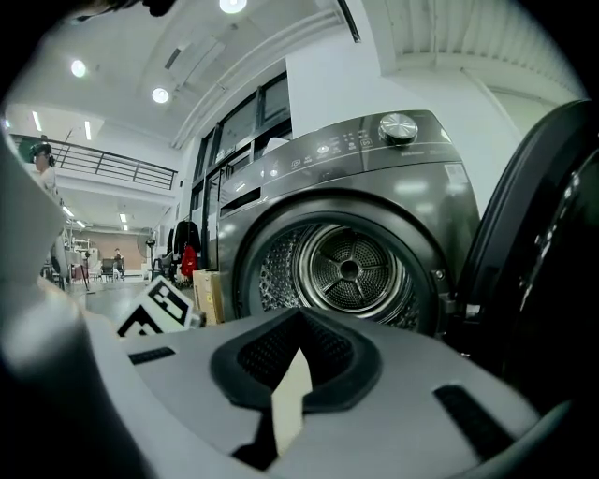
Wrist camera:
(1) Is it the case that the point at 310,137 lies farther from the camera than the drum at 351,270? Write 1 for yes and 0 for no.
Solution: 0
(2) Which one is farther, camera-wise: the point at 306,210 or the point at 401,315?
Solution: point at 401,315
(3) The point at 175,261 is how far from the drum at 351,270 (cm)?
Solution: 343.6
